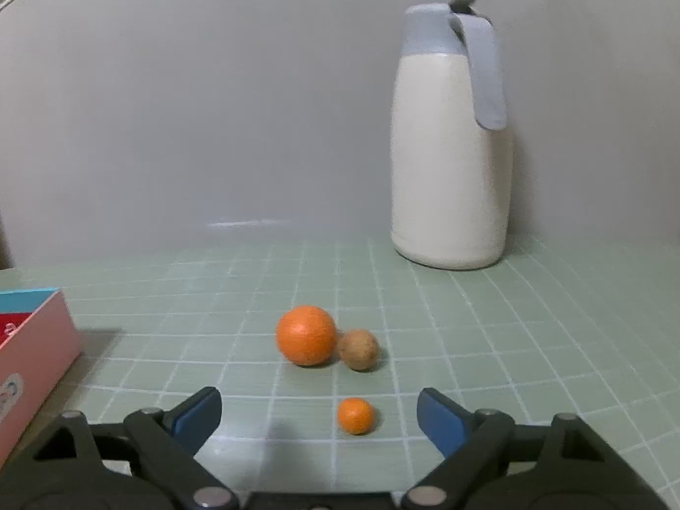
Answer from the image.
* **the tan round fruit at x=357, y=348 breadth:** 1 in
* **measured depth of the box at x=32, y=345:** 8 in
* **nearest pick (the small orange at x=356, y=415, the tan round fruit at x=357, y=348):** the small orange
